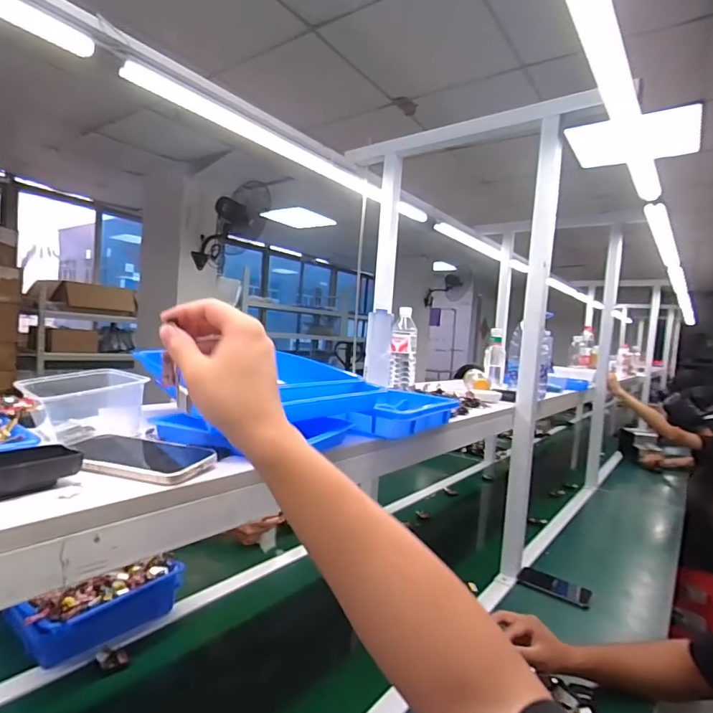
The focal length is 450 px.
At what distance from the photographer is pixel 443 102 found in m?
1.891

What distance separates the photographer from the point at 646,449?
77.00 inches

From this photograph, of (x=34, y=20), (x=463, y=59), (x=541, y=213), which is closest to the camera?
(x=34, y=20)

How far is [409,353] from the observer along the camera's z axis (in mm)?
1141

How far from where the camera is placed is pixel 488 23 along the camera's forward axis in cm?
165.2

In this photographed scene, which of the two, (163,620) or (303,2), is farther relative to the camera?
(303,2)

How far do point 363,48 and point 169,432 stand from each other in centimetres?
198.0

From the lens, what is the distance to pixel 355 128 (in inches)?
85.01

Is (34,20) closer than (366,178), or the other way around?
(34,20)

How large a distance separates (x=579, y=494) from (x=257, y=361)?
1651mm

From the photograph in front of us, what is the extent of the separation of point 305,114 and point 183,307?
7.003ft

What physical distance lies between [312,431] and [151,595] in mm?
442

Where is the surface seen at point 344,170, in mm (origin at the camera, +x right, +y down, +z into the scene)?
(-34, -530, 1286)

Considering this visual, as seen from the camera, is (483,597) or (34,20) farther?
(483,597)

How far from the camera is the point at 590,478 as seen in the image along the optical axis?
171.9cm

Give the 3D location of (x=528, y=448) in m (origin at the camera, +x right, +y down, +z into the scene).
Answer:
(0.388, 0.208, 1.021)

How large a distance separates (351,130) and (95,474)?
214.4cm

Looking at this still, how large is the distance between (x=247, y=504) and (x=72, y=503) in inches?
6.41

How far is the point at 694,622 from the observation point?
1850 millimetres

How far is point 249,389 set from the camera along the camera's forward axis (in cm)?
33.0

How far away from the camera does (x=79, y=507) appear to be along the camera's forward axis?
34.3cm

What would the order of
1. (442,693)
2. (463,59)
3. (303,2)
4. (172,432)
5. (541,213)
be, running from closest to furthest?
(442,693)
(172,432)
(541,213)
(303,2)
(463,59)

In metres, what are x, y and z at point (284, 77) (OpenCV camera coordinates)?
(-0.332, -1.288, 2.084)
